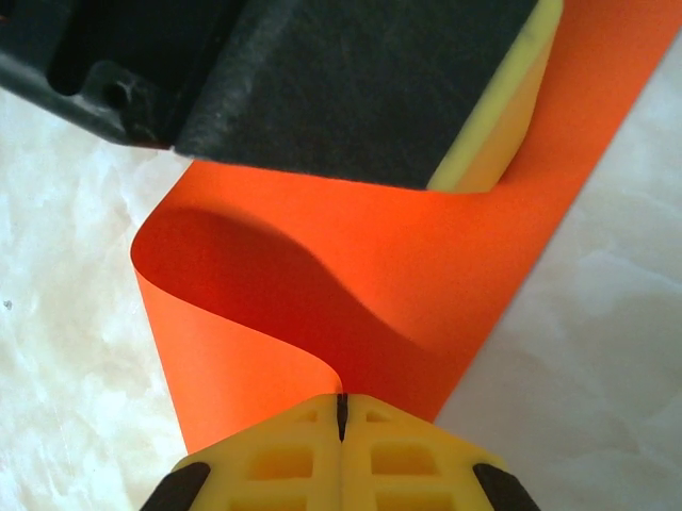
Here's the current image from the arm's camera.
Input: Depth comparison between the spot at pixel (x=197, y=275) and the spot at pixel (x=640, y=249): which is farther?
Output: It would be the spot at pixel (x=197, y=275).
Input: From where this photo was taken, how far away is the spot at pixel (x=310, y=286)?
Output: Estimated at 11.7 centimeters.
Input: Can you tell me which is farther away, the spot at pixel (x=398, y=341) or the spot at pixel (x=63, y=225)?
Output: The spot at pixel (x=63, y=225) sits farther back.
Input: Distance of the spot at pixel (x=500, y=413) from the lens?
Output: About 9.8 centimeters from the camera.
